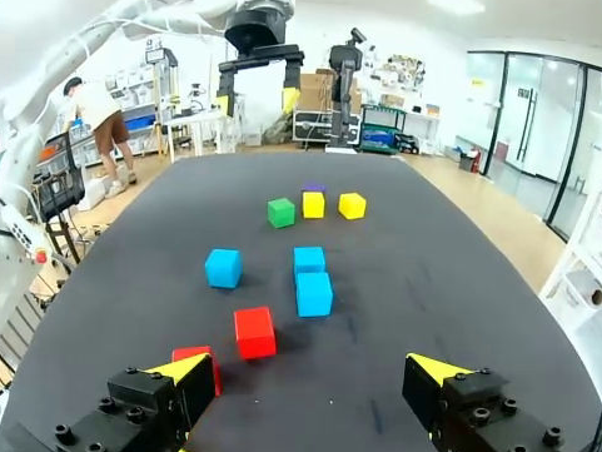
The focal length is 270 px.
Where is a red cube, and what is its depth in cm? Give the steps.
Pixel: (255, 342)
Edges: (235, 337), (274, 330)
Size in pixels = sqrt((274 - 235)^2 + (337 - 330)^2) = 40 px
Actual size ≈ 3.0 cm
Distance = focal length * actual size / size in pixels = 270 * 3.0 / 40 = 20.2 cm
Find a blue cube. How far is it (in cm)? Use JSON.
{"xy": [223, 267], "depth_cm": 25.5}
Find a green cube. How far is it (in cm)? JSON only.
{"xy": [280, 208], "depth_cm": 36.1}
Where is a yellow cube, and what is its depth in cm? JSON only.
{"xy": [351, 204], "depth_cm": 39.5}
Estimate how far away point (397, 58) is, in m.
3.224
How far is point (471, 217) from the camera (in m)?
2.219
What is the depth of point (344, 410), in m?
0.178
